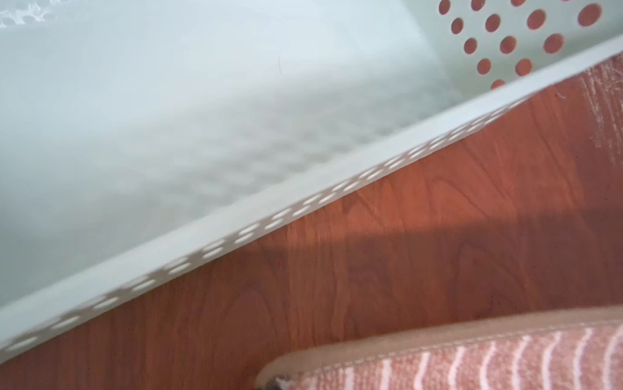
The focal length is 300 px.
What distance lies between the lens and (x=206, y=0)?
0.184 meters

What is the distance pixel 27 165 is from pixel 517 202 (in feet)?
0.896

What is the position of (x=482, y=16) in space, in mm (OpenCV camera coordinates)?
(99, -98, 206)

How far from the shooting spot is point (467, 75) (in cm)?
21.8

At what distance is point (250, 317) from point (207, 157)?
7.9 cm

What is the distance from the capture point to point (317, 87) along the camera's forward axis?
0.618 feet

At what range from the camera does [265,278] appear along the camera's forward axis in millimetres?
146

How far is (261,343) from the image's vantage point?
0.136 meters

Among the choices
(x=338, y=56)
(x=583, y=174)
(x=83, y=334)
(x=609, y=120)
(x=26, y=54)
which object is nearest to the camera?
(x=83, y=334)

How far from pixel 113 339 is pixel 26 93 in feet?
0.394

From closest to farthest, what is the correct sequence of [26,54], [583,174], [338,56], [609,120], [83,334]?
[83,334], [26,54], [338,56], [583,174], [609,120]

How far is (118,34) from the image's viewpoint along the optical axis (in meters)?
0.159

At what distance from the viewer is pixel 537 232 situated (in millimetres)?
207

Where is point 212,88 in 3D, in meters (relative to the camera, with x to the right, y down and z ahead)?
(-0.056, -0.055, 0.167)

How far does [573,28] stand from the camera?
0.577ft

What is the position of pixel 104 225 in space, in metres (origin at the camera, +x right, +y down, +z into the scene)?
(-0.096, 0.013, 0.127)

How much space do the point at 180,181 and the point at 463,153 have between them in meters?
0.172

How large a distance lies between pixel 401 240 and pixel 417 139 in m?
0.092

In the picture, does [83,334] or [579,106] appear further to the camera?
[579,106]

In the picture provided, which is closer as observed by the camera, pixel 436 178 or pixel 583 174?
pixel 436 178

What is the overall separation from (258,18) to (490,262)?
19.4 centimetres

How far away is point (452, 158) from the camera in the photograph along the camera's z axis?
0.668ft

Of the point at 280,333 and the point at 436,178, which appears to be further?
the point at 436,178
